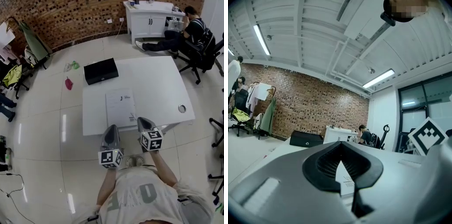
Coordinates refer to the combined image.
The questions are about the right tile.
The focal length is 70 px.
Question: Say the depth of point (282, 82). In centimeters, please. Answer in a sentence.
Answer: The z-distance from the camera to point (282, 82) is 176.3 centimeters.

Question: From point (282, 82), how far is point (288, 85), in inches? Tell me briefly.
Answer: Straight-line distance, point (282, 82) to point (288, 85): 10.9 inches.

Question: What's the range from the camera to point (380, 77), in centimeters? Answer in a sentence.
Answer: Point (380, 77) sits 161.4 centimeters from the camera.

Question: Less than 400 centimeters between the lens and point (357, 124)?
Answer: yes

